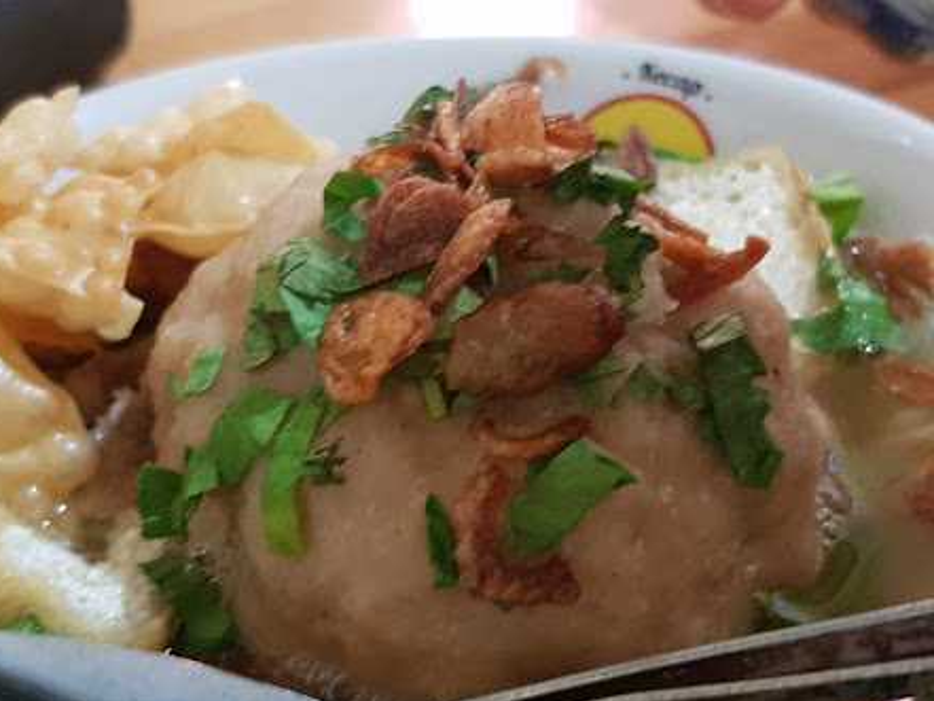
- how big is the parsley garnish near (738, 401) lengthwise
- Approx. 22 mm.
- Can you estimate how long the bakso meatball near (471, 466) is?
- Approx. 84 mm.
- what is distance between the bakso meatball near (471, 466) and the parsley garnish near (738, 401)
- Approx. 36 mm.
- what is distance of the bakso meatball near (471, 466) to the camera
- Approx. 259 mm.
